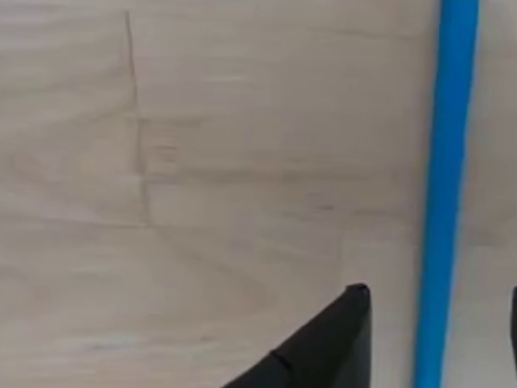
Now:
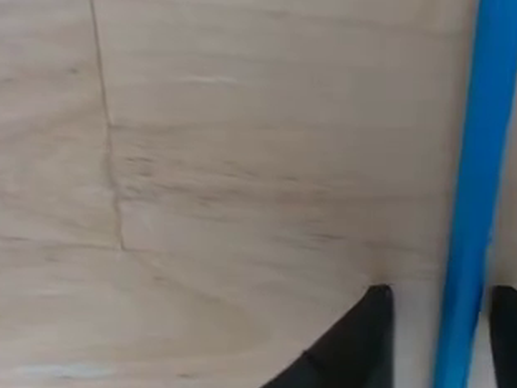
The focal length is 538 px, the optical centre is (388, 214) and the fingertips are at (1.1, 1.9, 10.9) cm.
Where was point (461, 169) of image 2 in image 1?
[431, 148]
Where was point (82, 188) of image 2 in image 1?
[114, 174]
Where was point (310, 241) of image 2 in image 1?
[309, 212]
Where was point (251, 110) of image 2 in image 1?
[258, 104]
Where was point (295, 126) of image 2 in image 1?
[295, 116]
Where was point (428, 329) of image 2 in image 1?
[410, 286]
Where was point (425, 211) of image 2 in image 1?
[402, 184]
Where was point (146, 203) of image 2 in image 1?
[171, 185]
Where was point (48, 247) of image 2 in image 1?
[85, 228]
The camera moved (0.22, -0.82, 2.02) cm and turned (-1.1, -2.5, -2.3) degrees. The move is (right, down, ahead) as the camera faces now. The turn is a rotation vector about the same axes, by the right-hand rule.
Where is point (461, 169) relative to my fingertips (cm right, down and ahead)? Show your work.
In image 1: (431, 148)
Lens distortion: small
With the camera's turn undone = (431, 148) rotated by (1.1, 2.5, 2.3) degrees = (458, 139)
Disparity in y = 139 - 169 = -30 px
Pixels from centre = 139 - 214 = -75 px
Depth = (focal length × move down - pixels from centre × move ahead) / disparity = (538 × (-0.82) - (-75) × 2.02) / (-30) = (-441.16 - (-151.5)) / (-30) = -289.66 / (-30) = 9.7 cm
Right of the camera = (x - centre x) × depth / focal length = (461 - 388) × 9.7 / 538 = 1.3 cm
Down from the camera = (y - centre y) × depth / focal length = (169 - 214) × 9.7 / 538 = -0.8 cm
From the fingertips = (right, down, depth) - fingertips = (1.3, -0.8, 9.7) - (1.1, 1.9, 10.9) = (0.2, -2.7, -1.2) cm
Would closing now pinch that exact spot? no
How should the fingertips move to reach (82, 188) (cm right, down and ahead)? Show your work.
In image 1: (114, 174)
Lens distortion: small
With the camera's turn undone = (114, 174) rotated by (1.1, 2.5, 2.3) degrees = (144, 154)
Disparity in x = 144 - 82 = 62 px
Pixels from centre = 144 - 388 = -244 px
Depth = (focal length × move right - pixels from centre × move ahead) / disparity = (538 × 0.22 - (-244) × 2.02) / 62 = (118.36 - (-492.88)) / 62 = 611.24 / 62 = 9.9 cm
Right of the camera = (x - centre x) × depth / focal length = (82 - 388) × 9.9 / 538 = -5.6 cm
Down from the camera = (y - centre y) × depth / focal length = (188 - 214) × 9.9 / 538 = -0.5 cm
From the fingertips = (right, down, depth) - fingertips = (-5.6, -0.5, 9.9) - (1.1, 1.9, 10.9) = (-6.7, -2.4, -1.0) cm
Would closing now pinch that exact spot? no
